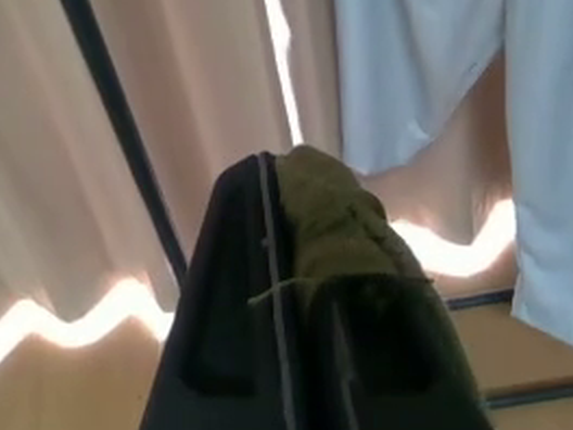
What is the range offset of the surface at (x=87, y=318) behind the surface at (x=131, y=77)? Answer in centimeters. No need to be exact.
31 centimeters
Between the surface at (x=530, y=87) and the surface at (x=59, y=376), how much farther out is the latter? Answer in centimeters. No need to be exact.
49 centimeters
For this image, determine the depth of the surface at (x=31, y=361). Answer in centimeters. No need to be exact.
114 centimeters
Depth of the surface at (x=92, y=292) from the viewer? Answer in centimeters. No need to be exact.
111 centimeters
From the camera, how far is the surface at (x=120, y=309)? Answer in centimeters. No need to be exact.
116 centimeters
